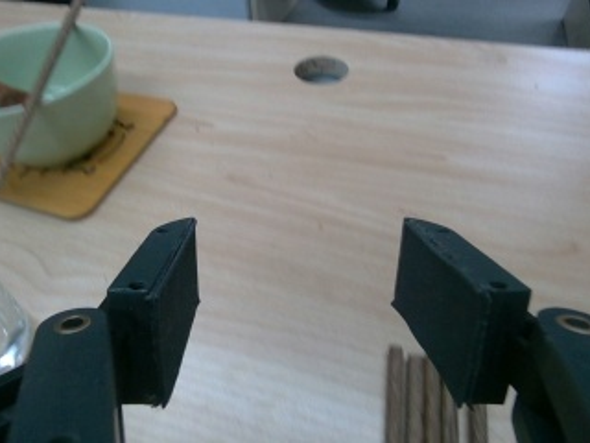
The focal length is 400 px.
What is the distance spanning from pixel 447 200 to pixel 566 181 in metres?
0.081

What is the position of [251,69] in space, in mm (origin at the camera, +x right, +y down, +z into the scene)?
(-41, -143, 374)

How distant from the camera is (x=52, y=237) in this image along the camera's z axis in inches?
9.63

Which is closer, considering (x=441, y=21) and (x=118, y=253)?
(x=118, y=253)

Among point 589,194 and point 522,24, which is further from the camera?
point 522,24

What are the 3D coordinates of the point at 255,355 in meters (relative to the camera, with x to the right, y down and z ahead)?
(-0.020, 0.066, 0.196)

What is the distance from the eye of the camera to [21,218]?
25.5 cm

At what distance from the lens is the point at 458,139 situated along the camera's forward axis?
302 millimetres

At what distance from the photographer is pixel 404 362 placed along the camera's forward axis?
0.192 metres

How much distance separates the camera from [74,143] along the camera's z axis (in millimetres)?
261

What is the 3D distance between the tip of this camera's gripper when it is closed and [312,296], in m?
0.111

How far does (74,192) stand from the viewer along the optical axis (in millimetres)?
265

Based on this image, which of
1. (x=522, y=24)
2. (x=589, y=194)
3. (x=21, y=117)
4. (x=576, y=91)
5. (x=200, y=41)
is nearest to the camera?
(x=21, y=117)

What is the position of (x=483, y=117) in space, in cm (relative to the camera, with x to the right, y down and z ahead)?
(14.5, -8.0, 31.9)

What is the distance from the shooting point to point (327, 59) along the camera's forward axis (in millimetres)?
382

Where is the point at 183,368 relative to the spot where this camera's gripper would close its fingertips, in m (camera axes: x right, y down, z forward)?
(-0.055, 0.065, 0.079)

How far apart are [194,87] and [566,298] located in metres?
0.314

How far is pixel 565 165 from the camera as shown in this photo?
28.3 cm

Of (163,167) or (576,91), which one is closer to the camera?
(163,167)

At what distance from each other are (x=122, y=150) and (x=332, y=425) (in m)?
0.236

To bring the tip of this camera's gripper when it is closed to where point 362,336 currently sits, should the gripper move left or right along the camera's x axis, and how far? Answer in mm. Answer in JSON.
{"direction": "right", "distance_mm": 33}

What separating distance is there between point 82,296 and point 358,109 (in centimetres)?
24.3

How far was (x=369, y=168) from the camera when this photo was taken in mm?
283

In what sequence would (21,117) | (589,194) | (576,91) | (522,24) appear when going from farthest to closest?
(522,24), (576,91), (589,194), (21,117)

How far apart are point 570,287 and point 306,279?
0.139 metres

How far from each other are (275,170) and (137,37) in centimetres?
27.0

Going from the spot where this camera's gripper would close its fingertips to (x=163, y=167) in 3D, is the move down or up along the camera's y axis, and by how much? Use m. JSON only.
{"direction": "up", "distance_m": 0.046}
